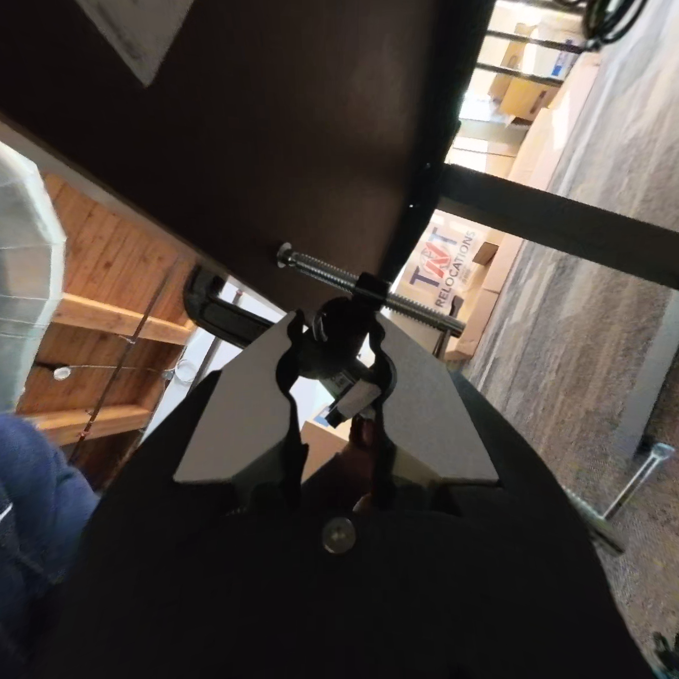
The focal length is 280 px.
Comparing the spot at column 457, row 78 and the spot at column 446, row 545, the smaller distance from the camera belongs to the spot at column 446, row 545.
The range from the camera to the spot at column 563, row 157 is 7 feet.
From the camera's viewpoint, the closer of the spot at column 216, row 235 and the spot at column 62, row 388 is the spot at column 216, row 235.
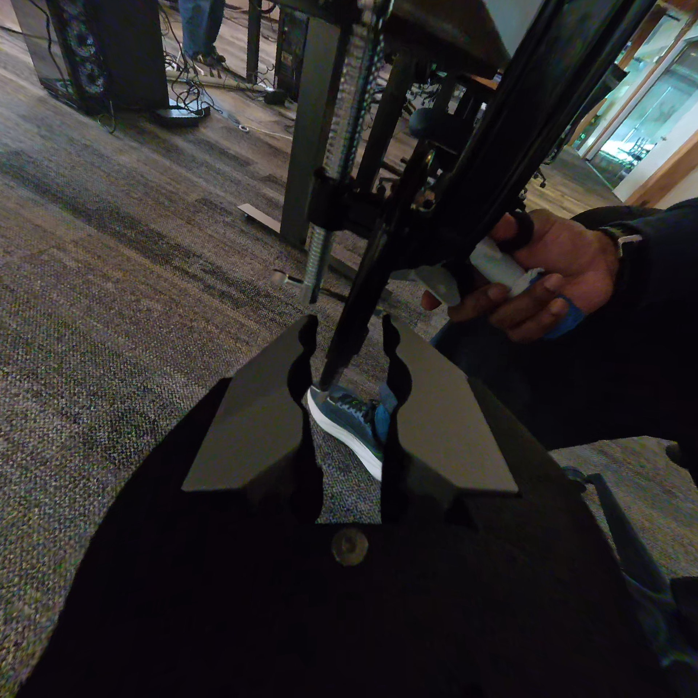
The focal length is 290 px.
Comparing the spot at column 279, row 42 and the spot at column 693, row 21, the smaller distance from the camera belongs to the spot at column 279, row 42.
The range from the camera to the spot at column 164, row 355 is 2 feet.
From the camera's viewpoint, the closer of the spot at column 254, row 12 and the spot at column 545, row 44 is the spot at column 545, row 44.
